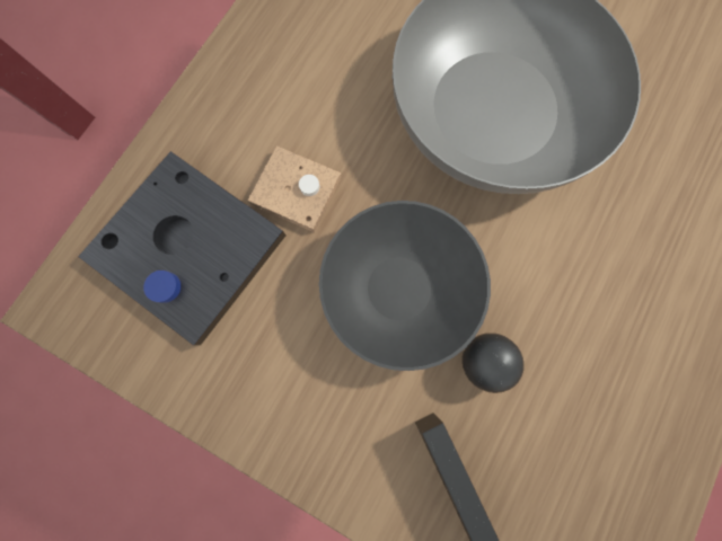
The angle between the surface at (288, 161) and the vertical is 90°.
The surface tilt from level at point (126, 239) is 0°.
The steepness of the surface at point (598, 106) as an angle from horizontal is 40°.
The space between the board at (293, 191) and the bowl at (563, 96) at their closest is 8 centimetres.
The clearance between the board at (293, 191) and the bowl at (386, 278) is 4 centimetres.
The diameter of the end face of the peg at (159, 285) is 3 centimetres.
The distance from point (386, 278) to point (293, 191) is 14 centimetres.
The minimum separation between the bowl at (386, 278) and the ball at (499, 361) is 1 centimetre.
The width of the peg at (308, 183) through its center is 2 centimetres.
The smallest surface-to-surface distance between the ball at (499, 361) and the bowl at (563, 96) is 14 centimetres.
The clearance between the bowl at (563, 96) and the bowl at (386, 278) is 4 centimetres.
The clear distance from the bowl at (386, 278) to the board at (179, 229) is 6 centimetres.
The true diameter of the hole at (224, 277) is 1 centimetre.
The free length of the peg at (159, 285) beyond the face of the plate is 1 centimetre.
